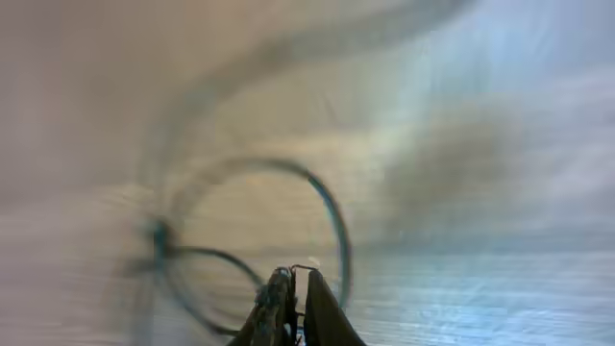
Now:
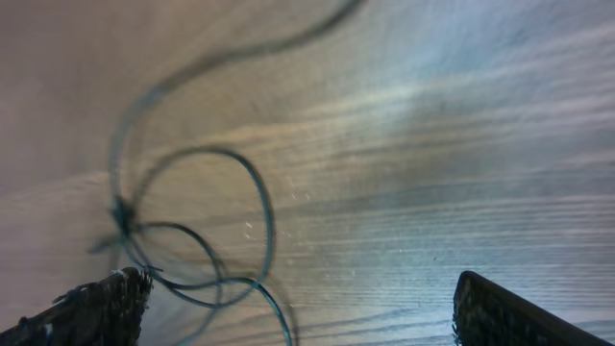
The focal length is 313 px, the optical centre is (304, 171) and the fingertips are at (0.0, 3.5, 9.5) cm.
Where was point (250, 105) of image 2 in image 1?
[323, 105]
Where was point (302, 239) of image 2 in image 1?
[371, 281]
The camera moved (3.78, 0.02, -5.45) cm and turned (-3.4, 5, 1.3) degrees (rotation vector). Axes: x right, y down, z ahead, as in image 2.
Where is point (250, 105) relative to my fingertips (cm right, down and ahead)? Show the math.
Match in image 1: (323, 105)
Lens distortion: small
Corrected for the turn = (323, 105) rotated by (3.4, -5, -1.3) degrees = (294, 85)
Shift in x = 294 - 250 = 44 px
Pixels from centre = 294 - 304 = -10 px
Depth = (focal length · move right - pixels from centre · move ahead) / shift = (313 · 3.78 - (-10) · (-5.45)) / 44 = (1183.14 - 54.5) / 44 = 1128.64 / 44 = 25.7 cm
Right of the camera = (x - centre x) · depth / focal length = (250 - 304) · 25.7 / 313 = -4.4 cm
Down from the camera = (y - centre y) · depth / focal length = (105 - 171) · 25.7 / 313 = -5.4 cm
From the fingertips = (right, down, depth) - fingertips = (-4.4, -5.4, 25.7) - (0.0, 3.5, 9.5) = (-4.4, -8.9, 16.2) cm
Between the fingers? no
